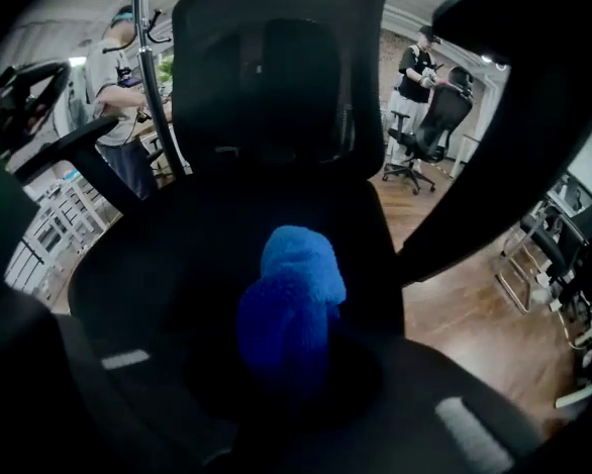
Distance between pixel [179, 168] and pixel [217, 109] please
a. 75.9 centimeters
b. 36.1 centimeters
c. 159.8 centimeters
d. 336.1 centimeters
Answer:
b. 36.1 centimeters
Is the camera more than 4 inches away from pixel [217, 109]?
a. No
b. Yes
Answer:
b. Yes
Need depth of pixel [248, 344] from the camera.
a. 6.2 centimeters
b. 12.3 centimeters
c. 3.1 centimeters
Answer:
a. 6.2 centimeters
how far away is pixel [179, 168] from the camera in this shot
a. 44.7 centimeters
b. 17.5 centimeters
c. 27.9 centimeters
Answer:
a. 44.7 centimeters
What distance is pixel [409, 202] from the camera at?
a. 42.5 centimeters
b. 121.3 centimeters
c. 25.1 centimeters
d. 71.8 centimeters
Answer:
b. 121.3 centimeters
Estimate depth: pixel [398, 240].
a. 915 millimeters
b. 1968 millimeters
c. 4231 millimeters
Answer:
a. 915 millimeters
